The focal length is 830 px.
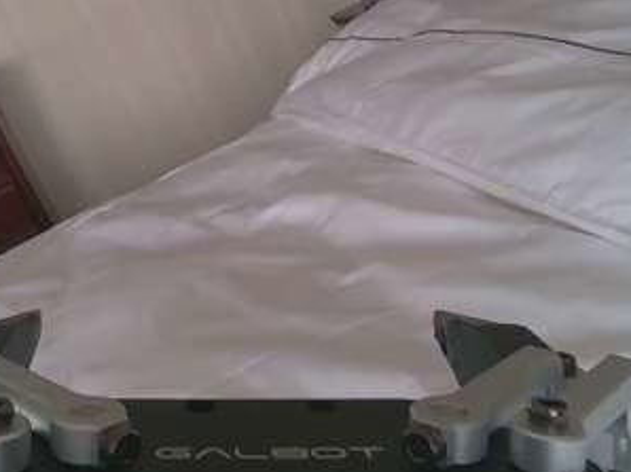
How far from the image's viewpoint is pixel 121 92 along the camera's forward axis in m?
3.26

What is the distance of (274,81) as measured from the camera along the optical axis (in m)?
3.46

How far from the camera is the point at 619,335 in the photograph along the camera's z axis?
56.6 centimetres

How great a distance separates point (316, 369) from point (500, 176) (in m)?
0.27

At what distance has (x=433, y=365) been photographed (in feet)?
2.05

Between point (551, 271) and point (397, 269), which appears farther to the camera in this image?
point (397, 269)

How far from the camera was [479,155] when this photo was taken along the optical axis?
85.4cm

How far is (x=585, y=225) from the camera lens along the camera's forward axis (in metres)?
0.69

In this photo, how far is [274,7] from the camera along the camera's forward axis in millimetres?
3382

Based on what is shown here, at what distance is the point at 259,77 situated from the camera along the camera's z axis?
3434mm

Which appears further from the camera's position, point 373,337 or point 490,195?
point 490,195

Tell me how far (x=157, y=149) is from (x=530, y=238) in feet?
9.15

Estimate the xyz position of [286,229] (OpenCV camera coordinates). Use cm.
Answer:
(-3.5, -0.9, 99.1)

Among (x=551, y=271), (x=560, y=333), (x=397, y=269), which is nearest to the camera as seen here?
(x=560, y=333)

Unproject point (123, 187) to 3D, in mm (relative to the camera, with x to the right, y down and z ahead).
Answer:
(-788, -198, 3358)

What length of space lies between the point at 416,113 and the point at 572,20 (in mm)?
199

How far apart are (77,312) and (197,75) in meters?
2.51

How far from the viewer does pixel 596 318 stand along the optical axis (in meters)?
0.59

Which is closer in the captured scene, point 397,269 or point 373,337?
point 373,337

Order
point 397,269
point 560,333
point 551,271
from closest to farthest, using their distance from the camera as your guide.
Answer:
1. point 560,333
2. point 551,271
3. point 397,269

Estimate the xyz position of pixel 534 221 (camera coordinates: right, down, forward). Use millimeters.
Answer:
(187, -15, 752)

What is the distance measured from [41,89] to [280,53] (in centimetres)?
99.9

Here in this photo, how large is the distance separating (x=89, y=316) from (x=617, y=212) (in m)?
0.56
